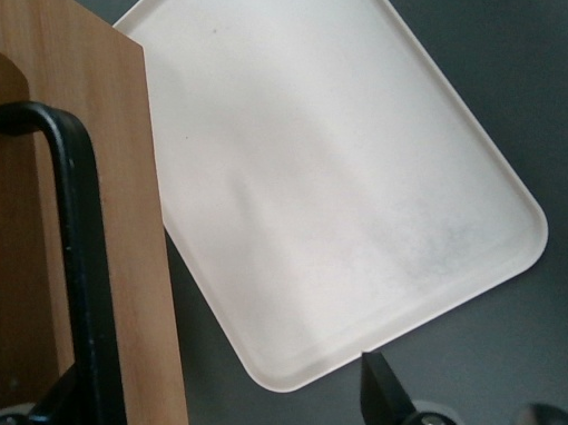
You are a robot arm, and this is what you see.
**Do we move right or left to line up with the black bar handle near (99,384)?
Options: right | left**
left

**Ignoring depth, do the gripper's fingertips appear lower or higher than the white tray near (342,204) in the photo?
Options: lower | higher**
lower

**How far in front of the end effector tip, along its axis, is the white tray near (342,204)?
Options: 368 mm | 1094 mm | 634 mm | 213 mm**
213 mm

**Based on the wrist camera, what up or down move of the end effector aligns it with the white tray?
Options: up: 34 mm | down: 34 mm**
up: 34 mm

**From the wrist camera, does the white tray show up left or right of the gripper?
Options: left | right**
right

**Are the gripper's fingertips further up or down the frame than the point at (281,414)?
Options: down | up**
up

